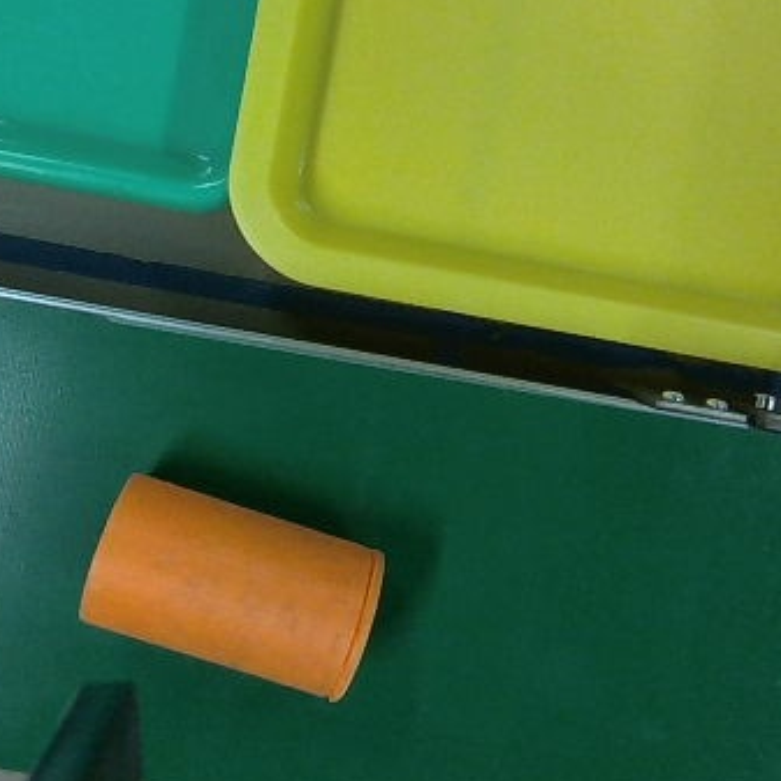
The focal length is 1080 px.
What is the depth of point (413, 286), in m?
0.377
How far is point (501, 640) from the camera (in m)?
0.347
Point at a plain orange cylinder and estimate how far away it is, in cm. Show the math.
Position in the image: (205, 578)
Endpoints: (100, 543), (369, 631)
Span in the image = √((369 − 100)² + (631 − 543)²) = 283 px
Physical span ≈ 8.3 cm
Depth = focal length × physical span ÷ span in the image = 1080 × 8.3 ÷ 283 = 31.7 cm
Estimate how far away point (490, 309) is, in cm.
37.9
